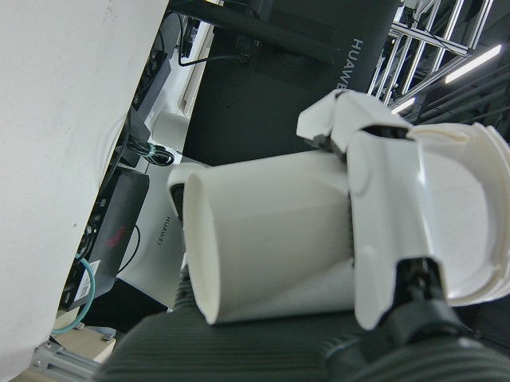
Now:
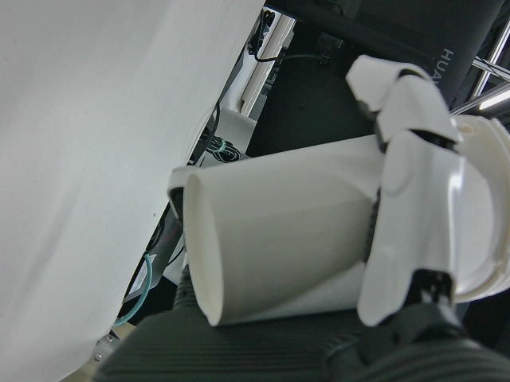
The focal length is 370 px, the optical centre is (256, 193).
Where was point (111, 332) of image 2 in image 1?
[52, 338]
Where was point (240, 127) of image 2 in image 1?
[178, 129]
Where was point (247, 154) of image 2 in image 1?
[185, 155]
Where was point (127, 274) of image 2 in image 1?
[57, 285]
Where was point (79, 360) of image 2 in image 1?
[17, 368]
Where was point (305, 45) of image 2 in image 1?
[226, 45]
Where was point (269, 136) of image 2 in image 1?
[202, 136]
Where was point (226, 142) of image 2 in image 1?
[157, 147]
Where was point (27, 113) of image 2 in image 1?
out of view
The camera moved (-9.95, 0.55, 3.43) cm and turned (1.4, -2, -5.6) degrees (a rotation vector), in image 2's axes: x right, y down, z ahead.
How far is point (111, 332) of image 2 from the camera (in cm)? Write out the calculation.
Same point in image 1: (52, 338)
Lens distortion: small
Without the rotation = (52, 338) rotated by (-1.4, 2, 5.6) degrees = (53, 326)
Parallax in x = 53 − 111 = -58 px
Pixels from centre = 53 − 256 = -203 px
Depth = (focal length × move right − pixels from centre × move ahead) ÷ parallax = (370 × (-9.95) − (-203) × 3.43) ÷ (-58) = (-3681.5 − (-696.29)) ÷ (-58) = -2985.21 ÷ (-58) = 51.5 cm
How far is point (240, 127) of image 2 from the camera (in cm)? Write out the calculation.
Same point in image 1: (178, 129)
Lens distortion: small
Without the rotation = (178, 129) rotated by (-1.4, 2, 5.6) degrees = (198, 132)
Parallax in x = 198 − 240 = -42 px
Pixels from centre = 198 − 256 = -58 px
Depth = (focal length × move right − pixels from centre × move ahead) ÷ parallax = (370 × (-9.95) − (-58) × 3.43) ÷ (-42) = (-3681.5 − (-198.94)) ÷ (-42) = -3482.56 ÷ (-42) = 82.9 cm
